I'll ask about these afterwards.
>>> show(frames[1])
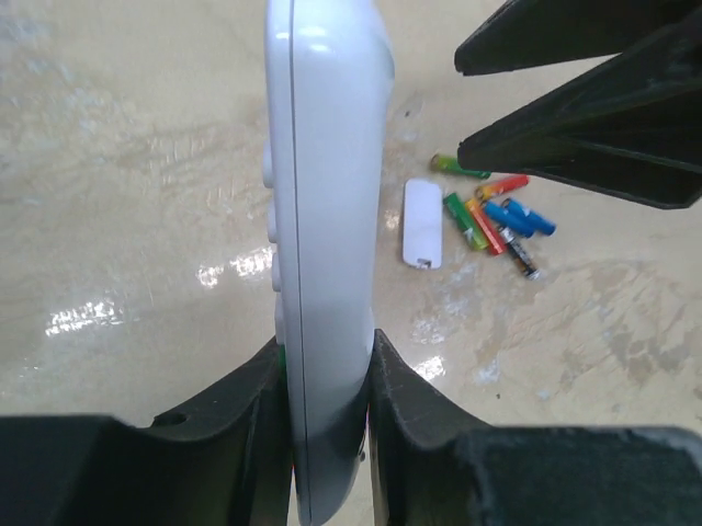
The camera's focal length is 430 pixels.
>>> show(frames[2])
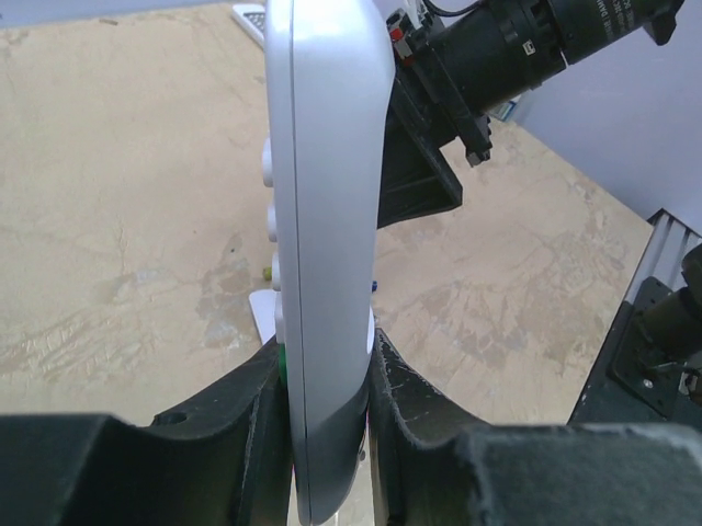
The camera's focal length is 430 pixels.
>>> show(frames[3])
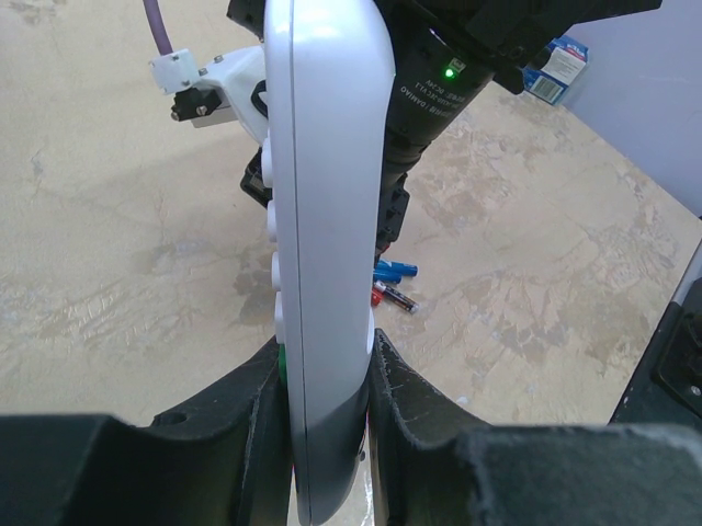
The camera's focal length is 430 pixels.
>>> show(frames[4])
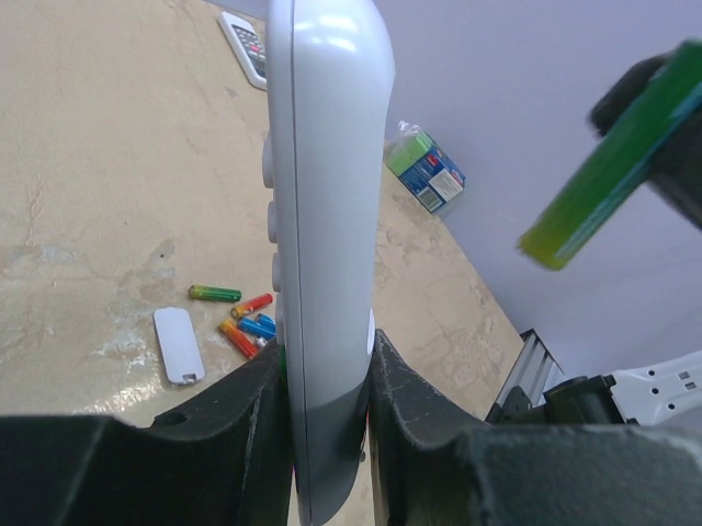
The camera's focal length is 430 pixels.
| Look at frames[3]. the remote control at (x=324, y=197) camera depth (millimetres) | 71 |
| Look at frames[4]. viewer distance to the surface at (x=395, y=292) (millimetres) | 556 |
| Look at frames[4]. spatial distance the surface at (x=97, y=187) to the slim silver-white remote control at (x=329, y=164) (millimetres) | 340 |
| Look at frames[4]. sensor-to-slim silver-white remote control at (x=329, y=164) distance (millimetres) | 71 |
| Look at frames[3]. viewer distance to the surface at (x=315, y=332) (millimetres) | 86 |
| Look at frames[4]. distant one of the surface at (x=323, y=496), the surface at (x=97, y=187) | surface at (x=97, y=187) |
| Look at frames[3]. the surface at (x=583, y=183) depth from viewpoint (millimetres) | 571 |
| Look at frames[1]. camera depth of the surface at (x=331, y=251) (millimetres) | 73 |
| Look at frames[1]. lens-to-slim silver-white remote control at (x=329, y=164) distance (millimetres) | 65 |
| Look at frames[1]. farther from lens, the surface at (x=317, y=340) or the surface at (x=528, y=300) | surface at (x=528, y=300) |
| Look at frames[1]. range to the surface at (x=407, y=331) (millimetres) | 270 |
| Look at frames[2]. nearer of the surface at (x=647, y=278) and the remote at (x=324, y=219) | remote at (x=324, y=219) |
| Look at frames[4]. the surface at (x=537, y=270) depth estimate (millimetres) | 766 |
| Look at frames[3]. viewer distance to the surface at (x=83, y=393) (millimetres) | 265 |
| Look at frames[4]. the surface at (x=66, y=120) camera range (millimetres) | 351 |
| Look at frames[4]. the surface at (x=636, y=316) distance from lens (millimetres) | 703 |
